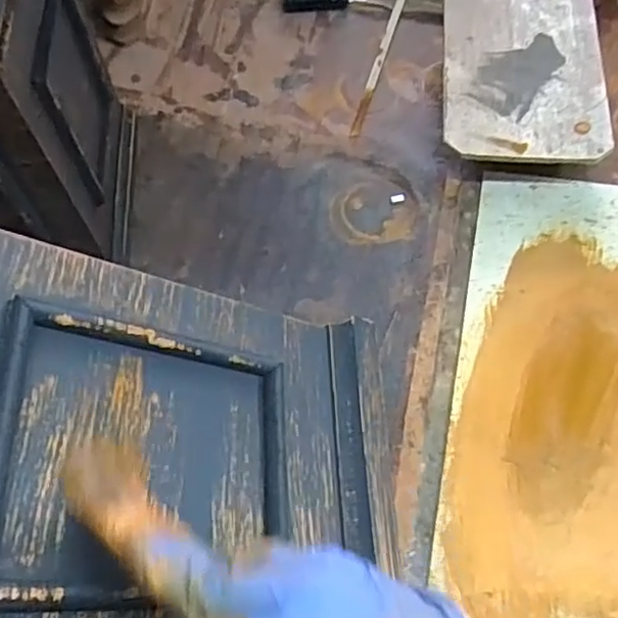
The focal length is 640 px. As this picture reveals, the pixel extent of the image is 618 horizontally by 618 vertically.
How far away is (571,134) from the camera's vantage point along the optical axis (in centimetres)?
60.5

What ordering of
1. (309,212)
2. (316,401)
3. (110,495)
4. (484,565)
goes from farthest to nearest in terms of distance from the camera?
(309,212) > (484,565) > (316,401) > (110,495)

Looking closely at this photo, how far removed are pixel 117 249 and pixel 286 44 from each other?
0.327m

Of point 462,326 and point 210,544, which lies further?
point 462,326

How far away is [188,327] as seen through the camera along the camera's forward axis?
13.15 inches

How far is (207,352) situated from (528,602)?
31.9 cm

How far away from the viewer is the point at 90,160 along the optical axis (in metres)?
0.552

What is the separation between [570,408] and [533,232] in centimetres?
18.1

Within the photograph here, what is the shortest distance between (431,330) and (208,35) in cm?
44.5

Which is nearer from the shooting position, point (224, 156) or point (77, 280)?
point (77, 280)

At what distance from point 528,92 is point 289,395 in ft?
1.444

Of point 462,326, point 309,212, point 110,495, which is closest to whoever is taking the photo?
point 110,495

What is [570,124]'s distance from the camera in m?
0.609

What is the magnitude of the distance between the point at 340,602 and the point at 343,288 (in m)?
0.425

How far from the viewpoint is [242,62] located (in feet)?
2.423

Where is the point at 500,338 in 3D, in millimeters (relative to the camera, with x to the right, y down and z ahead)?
(170, 26, 565)

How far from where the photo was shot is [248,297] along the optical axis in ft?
1.999

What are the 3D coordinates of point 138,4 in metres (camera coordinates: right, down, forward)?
(-0.187, -0.334, 0.721)

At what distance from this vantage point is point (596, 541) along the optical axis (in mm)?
480

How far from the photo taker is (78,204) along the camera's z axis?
52.9 cm

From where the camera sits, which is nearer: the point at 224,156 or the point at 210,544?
the point at 210,544

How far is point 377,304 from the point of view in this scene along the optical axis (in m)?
0.598

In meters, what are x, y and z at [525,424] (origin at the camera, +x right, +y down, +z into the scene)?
(0.179, 0.096, 0.524)
